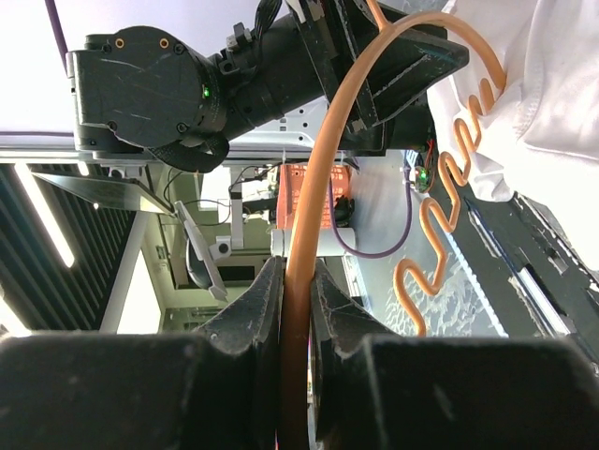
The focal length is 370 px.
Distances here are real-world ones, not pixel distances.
Between the point at [45, 292] and the point at [136, 312], the distance is 4.4 feet.
Comparing the point at [119, 255] and the point at [6, 264], the smaller distance from the camera belongs to the point at [6, 264].
Given the point at [339, 73] and the point at [133, 217], the farther one from the lens is the point at [133, 217].
The image puts the point at [347, 307] at a depth of 0.3 feet.
